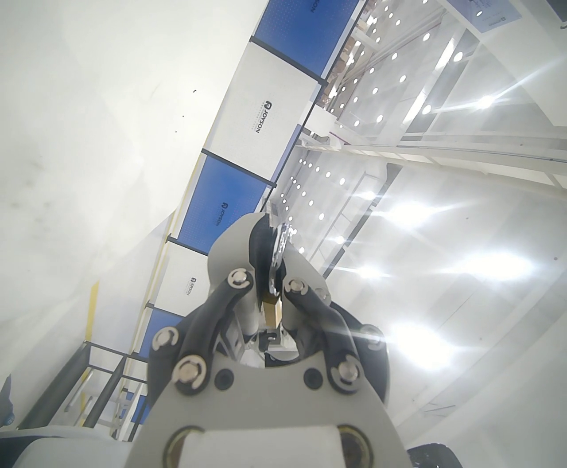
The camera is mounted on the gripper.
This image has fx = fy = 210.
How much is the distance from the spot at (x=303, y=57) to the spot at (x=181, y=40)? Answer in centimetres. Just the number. 317
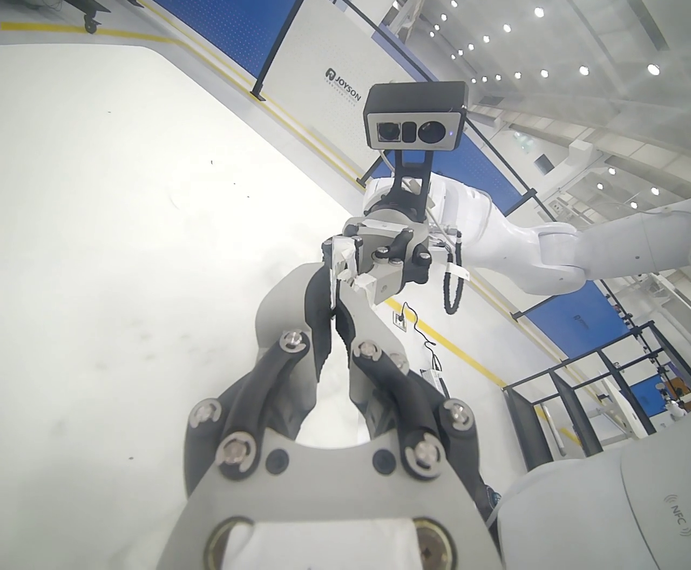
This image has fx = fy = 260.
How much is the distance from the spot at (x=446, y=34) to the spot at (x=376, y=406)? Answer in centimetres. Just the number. 801
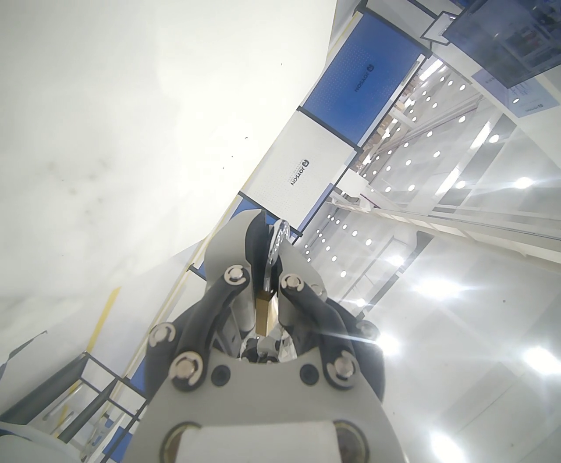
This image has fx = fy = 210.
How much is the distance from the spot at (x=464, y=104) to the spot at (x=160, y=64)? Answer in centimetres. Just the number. 659
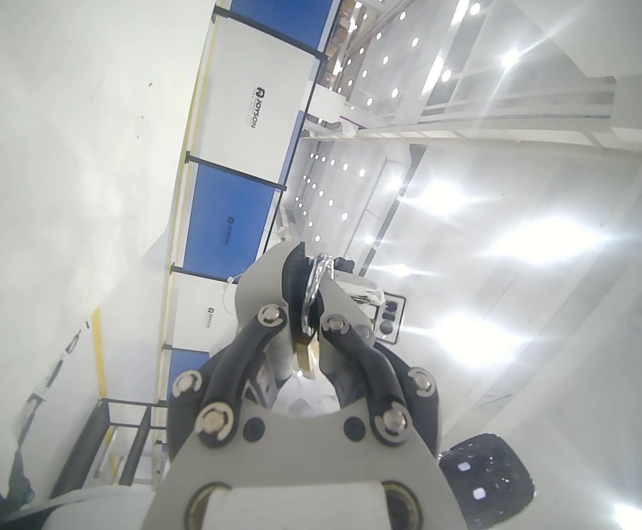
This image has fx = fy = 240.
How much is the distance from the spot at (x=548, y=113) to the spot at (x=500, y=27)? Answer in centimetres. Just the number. 179
